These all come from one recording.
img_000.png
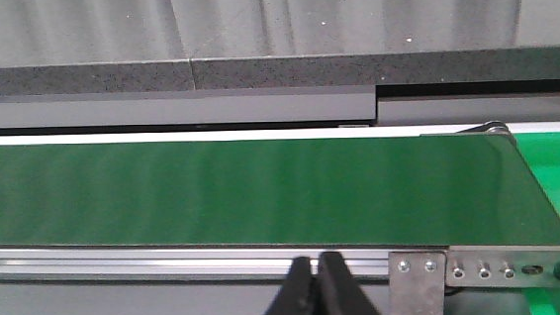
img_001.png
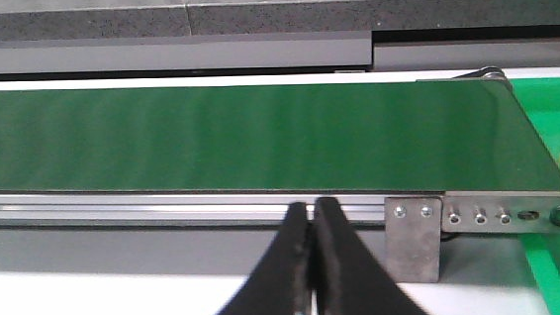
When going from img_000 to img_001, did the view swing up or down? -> Down.
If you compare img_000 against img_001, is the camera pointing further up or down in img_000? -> Up.
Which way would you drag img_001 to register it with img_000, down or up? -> Down.
